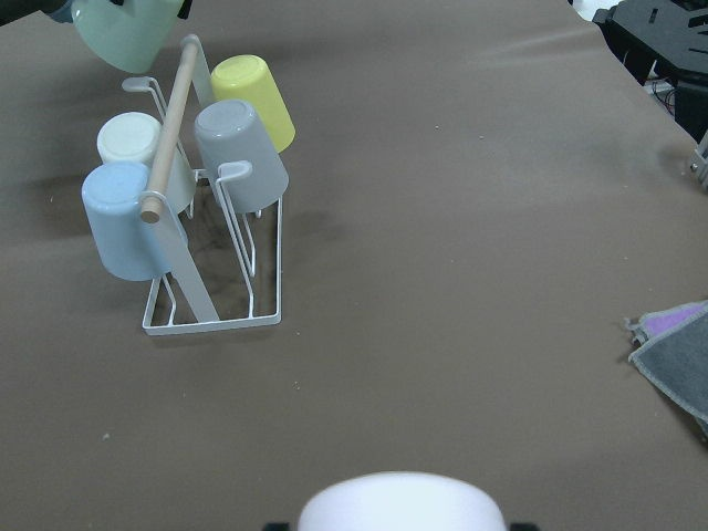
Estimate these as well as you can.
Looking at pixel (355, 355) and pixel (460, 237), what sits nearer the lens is pixel (355, 355).
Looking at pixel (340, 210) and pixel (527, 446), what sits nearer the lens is pixel (527, 446).
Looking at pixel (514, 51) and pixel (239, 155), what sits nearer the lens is pixel (239, 155).
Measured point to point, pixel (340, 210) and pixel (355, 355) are 190 millimeters apart.
